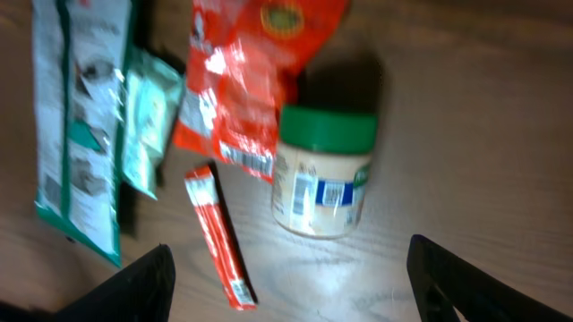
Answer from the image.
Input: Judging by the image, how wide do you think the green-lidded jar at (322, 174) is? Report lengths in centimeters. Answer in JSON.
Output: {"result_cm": 6.1}
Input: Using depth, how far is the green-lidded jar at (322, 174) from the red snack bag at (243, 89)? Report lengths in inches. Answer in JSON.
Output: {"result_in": 3.3}
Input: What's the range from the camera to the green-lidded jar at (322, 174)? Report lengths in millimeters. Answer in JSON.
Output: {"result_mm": 177}
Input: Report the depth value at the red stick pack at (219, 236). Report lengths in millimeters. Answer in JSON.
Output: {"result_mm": 278}
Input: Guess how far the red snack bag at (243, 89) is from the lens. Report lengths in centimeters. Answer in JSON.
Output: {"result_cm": 20.6}
